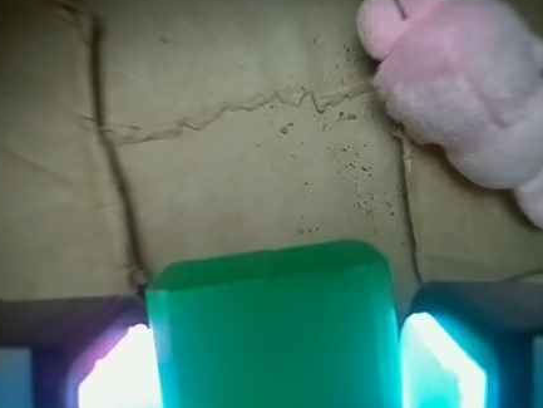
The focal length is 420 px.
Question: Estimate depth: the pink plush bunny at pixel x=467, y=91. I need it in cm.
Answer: 11.9 cm

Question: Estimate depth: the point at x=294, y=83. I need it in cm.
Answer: 15.7 cm

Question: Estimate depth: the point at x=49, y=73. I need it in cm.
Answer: 15.0 cm

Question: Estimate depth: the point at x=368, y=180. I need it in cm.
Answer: 16.2 cm

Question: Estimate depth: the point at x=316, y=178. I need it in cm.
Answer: 16.1 cm

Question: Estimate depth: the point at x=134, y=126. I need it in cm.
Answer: 15.5 cm

